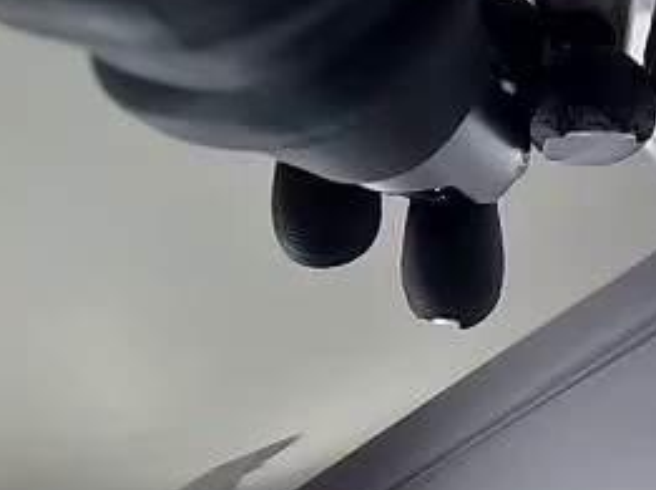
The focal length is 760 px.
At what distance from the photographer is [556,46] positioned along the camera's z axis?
12.1cm

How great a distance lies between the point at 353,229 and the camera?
0.436ft

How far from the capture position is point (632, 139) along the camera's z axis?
11.2cm

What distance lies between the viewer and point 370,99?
7.1 centimetres

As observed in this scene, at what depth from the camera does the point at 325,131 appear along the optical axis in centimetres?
7.3

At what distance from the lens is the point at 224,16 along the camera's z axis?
5.8 centimetres

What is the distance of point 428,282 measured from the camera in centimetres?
12.7

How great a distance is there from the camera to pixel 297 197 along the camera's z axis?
0.131 meters

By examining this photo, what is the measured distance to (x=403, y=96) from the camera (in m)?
0.074
